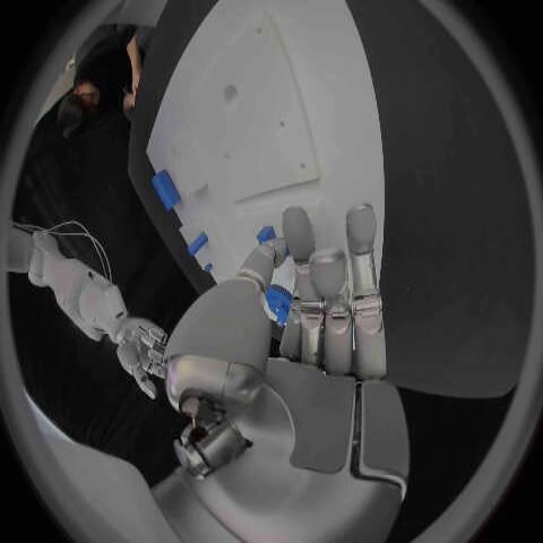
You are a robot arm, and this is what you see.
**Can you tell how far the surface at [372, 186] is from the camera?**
96 mm

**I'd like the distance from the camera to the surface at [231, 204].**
188 mm

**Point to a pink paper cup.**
pink paper cup not visible

